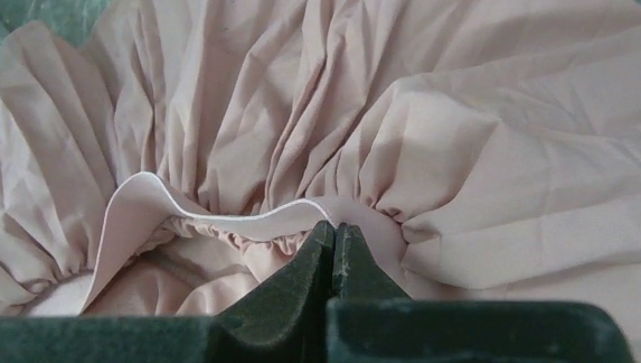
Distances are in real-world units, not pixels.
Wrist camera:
distance the spot at pixel (380,137) to the spot at pixel (490,62):
6.0 cm
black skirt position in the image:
black skirt not found
skirt in frame:
yes
